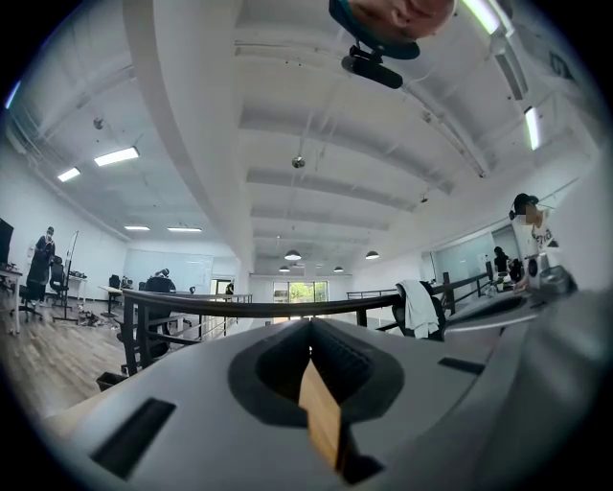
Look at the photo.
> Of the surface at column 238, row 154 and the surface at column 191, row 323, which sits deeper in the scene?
The surface at column 191, row 323
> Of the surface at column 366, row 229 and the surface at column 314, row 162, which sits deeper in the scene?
The surface at column 366, row 229
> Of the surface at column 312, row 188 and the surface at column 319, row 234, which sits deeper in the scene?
The surface at column 319, row 234
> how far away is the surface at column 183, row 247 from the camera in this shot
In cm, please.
426 cm
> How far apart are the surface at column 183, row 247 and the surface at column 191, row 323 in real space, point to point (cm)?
262 cm
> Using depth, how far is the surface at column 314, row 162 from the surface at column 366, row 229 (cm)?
356 cm
